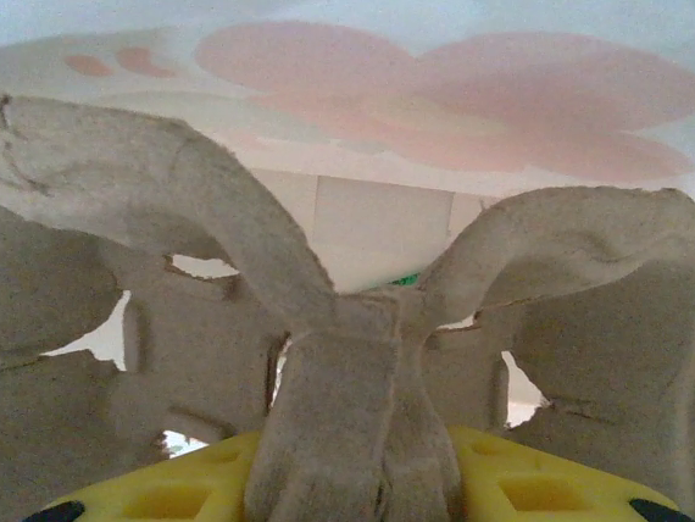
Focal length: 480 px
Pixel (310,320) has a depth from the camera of 6.8 centimetres.
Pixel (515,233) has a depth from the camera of 7.4 centimetres.
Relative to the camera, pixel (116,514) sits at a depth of 6.2 centimetres.
